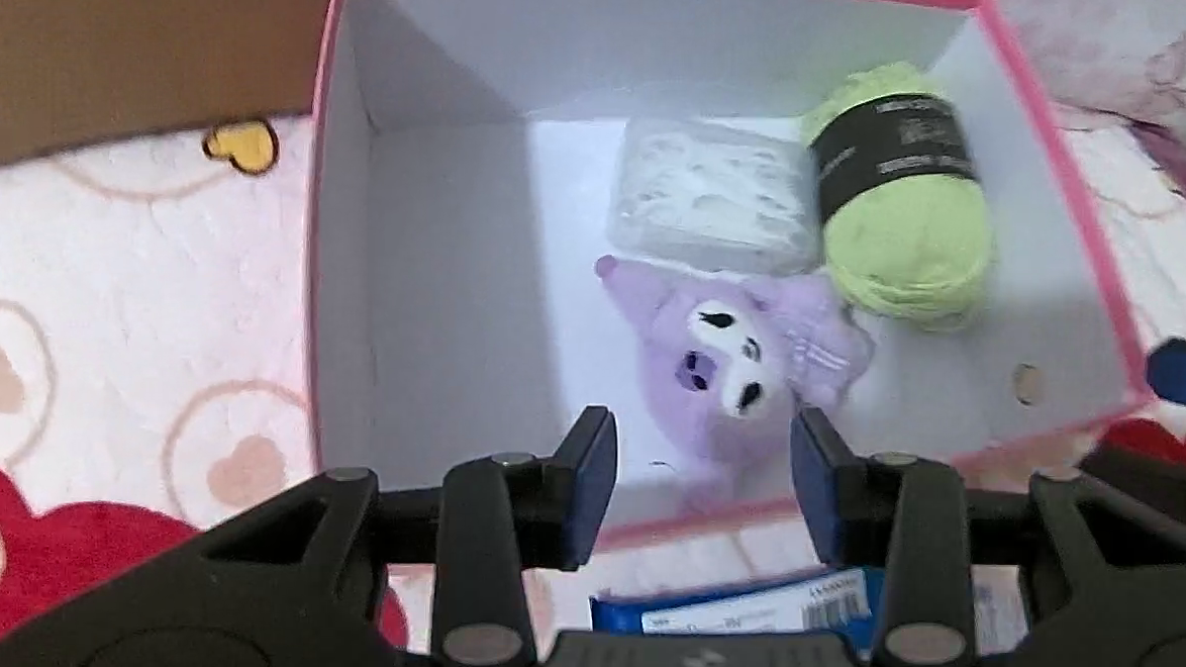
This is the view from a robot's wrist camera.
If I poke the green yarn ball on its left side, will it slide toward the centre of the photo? no
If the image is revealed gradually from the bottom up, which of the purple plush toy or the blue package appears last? the purple plush toy
